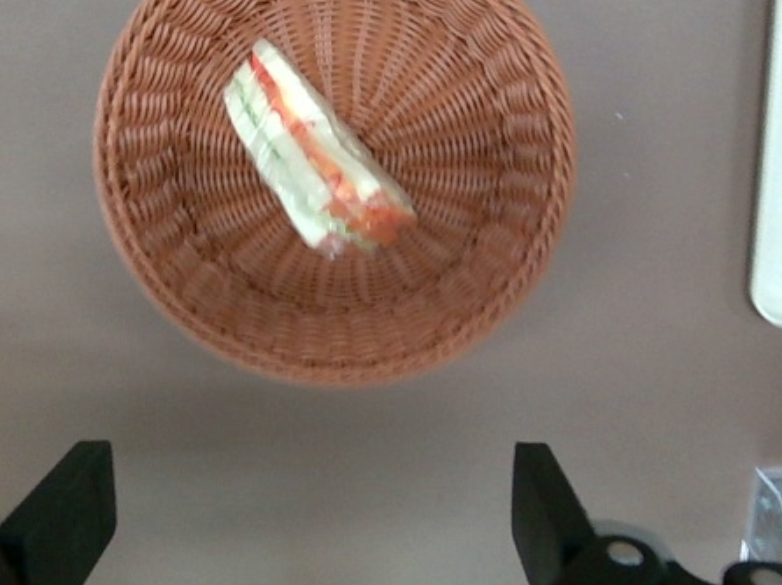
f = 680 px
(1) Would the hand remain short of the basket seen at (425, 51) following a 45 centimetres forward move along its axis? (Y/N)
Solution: N
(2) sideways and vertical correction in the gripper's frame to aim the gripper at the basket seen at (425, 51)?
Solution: right 1.9 inches; up 4.8 inches
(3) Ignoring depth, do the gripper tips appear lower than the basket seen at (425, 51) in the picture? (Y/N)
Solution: Y
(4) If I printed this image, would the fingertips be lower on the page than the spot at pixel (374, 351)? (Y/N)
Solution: Y
